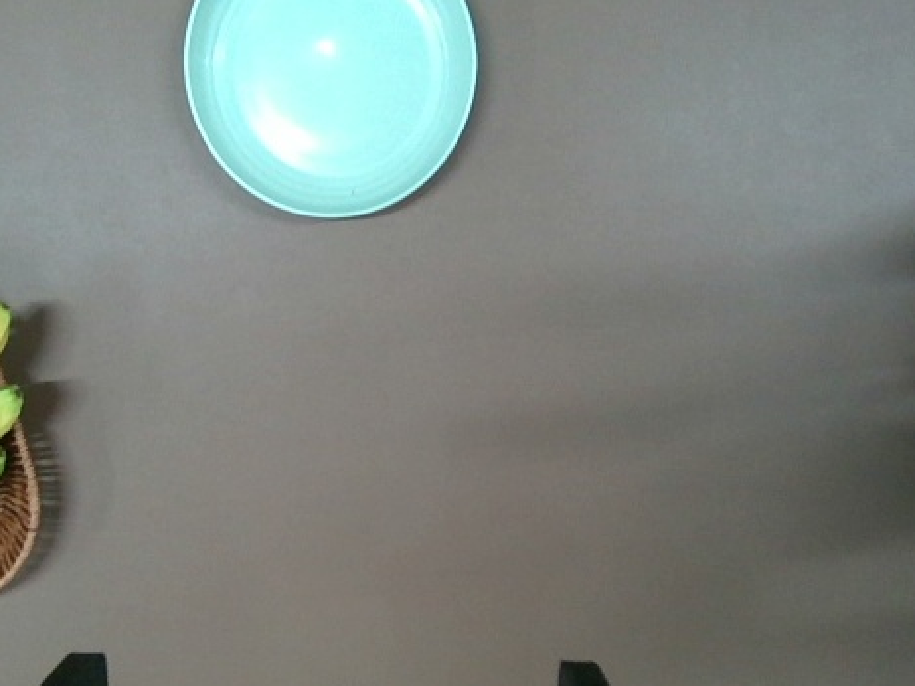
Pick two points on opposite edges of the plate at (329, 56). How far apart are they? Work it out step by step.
Actual size ≈ 19.7 cm
Opposite edges: (186, 75), (475, 75)
Size in pixels = 475 - 186 = 289 px
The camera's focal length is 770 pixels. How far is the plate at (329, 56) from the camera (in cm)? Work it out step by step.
Distance = focal length × actual size / size in pixels = 770 × 19.7 / 289 = 52.5 cm
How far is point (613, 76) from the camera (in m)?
0.540
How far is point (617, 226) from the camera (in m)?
0.562
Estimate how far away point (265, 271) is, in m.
0.570
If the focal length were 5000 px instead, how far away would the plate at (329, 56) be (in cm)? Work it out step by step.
Distance = focal length × actual size / size in pixels = 5000 × 19.7 / 289 = 340.8 cm
